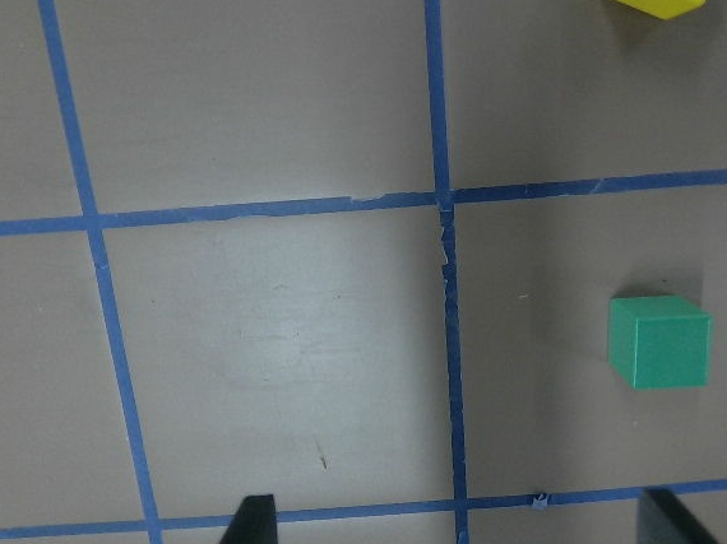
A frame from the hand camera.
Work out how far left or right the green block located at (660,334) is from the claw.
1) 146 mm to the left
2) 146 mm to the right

2

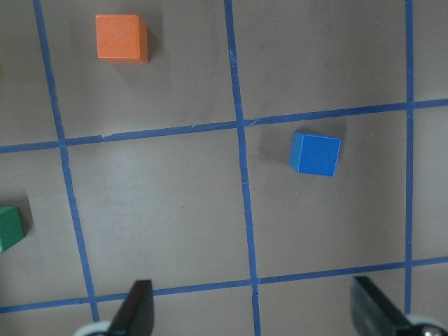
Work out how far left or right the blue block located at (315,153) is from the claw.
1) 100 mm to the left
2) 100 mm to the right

2

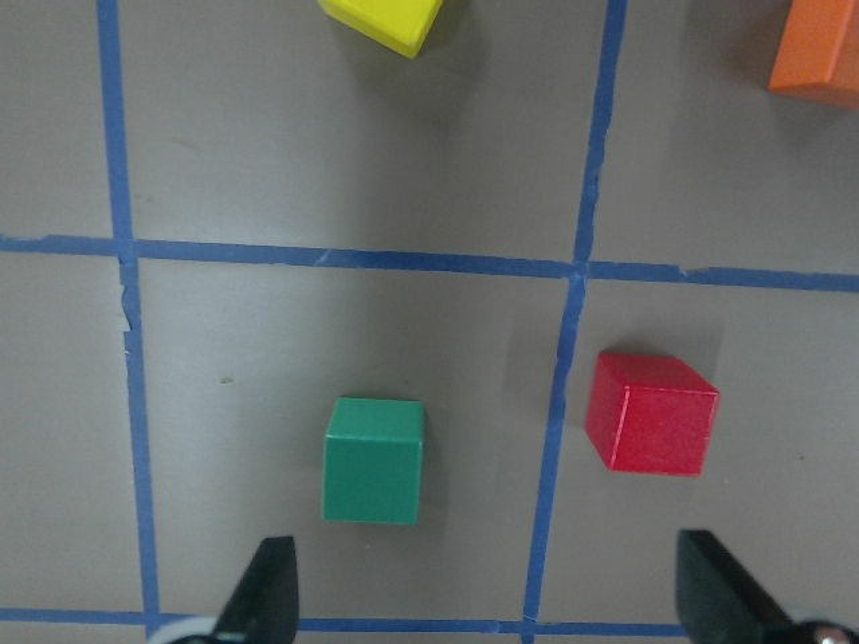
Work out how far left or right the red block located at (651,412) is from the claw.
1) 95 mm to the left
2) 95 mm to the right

2

